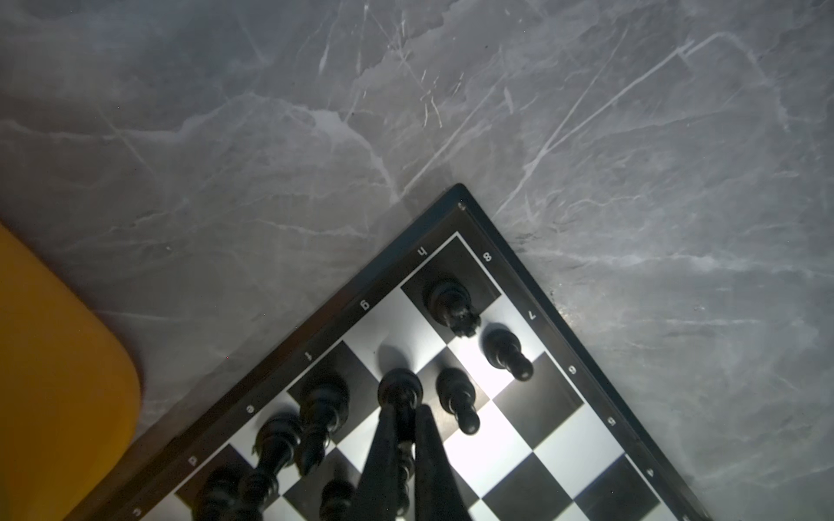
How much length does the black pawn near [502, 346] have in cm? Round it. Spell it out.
two centimetres
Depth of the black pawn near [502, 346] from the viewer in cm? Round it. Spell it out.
twelve centimetres
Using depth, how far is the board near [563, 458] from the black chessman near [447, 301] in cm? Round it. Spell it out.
nine centimetres
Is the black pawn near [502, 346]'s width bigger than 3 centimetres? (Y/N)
N
